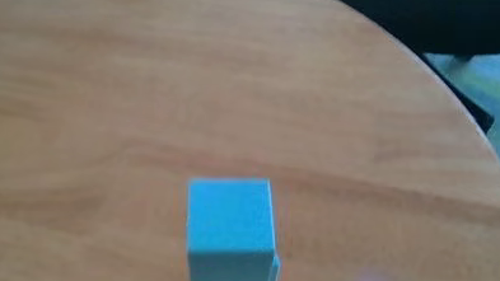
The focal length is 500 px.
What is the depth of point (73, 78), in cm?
35.6
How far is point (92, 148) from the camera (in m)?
0.315
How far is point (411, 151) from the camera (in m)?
0.308
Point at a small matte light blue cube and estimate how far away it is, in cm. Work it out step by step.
Location: (229, 228)
Endpoints: (187, 234), (274, 234)
Size in pixels = 274 − 187 = 87 px
Physical size ≈ 3.0 cm
Depth = focal length × physical size ÷ size in pixels = 500 × 3.0 ÷ 87 = 17.2 cm
